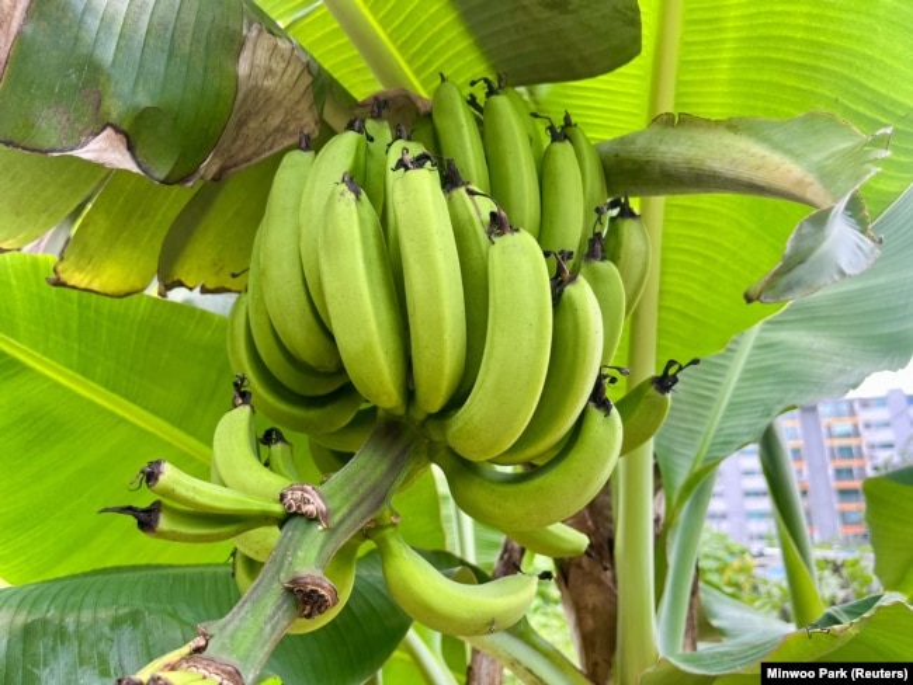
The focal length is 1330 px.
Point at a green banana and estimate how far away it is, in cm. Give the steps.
Pixel: (430, 282)
Opposite edges: (419, 156), (441, 406)
Span in the image = √((441 − 419)² + (406 − 156)²) = 251 px
True span ≈ 16.6 cm
Distance from the camera = focal length × true span / span in the image = 1330 × 16.6 / 251 = 88.0 cm
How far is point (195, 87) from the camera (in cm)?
92.6
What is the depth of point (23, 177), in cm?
107.9
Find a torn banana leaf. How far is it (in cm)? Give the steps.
Pixel: (766, 171)
Opposite edges: (606, 141), (870, 219)
Span in the image = √((870 − 606)² + (219 − 141)²) = 275 px
True span ≈ 20.3 cm
Distance from the camera = focal length × true span / span in the image = 1330 × 20.3 / 275 = 98.2 cm
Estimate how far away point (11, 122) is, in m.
0.876
